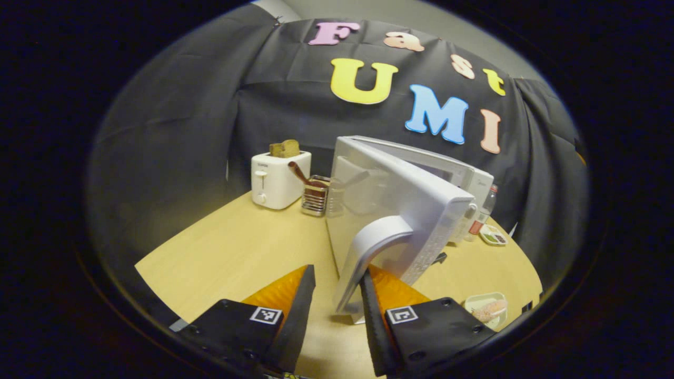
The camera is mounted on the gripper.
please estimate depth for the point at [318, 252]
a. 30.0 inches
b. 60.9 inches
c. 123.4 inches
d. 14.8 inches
d.

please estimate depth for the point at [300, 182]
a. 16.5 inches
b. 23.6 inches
b.

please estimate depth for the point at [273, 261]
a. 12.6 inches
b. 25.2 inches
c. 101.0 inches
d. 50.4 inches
a.

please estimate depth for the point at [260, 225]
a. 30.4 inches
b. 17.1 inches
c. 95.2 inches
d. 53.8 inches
b.

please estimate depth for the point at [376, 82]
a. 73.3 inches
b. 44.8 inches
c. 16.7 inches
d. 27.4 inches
d.

